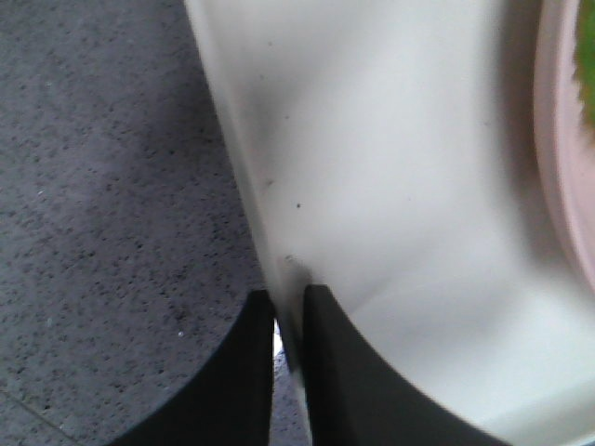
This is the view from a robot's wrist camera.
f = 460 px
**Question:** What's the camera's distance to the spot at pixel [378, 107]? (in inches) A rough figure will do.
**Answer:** 5 in.

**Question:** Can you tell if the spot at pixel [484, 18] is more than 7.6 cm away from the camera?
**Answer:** Yes

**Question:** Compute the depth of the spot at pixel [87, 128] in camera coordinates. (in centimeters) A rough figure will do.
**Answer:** Estimated at 24 cm.

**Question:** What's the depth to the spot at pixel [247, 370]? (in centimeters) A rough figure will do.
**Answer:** 8 cm, roughly.

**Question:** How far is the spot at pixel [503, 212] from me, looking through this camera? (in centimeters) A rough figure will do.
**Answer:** Maybe 13 cm.

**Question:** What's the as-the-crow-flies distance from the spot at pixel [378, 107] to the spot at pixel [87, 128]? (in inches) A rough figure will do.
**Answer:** The distance is about 7 in.

